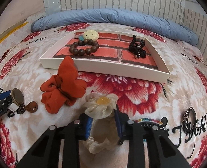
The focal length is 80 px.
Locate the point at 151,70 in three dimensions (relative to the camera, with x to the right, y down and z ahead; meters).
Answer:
(0.097, -0.028, 0.147)

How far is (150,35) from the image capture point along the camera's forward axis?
1.478ft

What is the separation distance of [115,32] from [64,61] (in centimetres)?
29.0

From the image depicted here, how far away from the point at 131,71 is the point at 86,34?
21.5cm

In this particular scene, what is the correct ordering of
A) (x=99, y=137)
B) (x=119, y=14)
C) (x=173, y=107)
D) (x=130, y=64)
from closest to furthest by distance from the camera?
(x=99, y=137), (x=173, y=107), (x=130, y=64), (x=119, y=14)

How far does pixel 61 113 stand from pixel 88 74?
0.334 feet

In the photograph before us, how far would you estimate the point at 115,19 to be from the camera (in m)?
0.54

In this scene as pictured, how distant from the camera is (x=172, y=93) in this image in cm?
15.8

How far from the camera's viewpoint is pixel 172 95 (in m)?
0.15

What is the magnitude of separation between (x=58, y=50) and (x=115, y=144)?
0.30m

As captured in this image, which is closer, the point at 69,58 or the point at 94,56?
the point at 69,58

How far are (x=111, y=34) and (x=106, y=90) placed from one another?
0.902ft

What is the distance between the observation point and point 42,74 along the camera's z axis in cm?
17.6

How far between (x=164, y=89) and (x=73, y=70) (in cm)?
20.5

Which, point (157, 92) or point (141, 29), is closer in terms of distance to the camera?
point (157, 92)

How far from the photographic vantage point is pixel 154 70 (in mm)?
147

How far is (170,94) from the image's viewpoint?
0.515 feet

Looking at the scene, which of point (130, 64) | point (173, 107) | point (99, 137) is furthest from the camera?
point (130, 64)

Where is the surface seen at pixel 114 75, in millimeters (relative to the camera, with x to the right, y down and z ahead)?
(24, -18, 184)

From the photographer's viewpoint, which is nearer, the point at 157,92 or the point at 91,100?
the point at 91,100

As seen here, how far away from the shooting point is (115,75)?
0.603 feet

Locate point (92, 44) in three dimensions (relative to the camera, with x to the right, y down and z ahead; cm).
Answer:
(-3.7, -13.0, 24.9)

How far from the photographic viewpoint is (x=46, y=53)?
0.598 ft
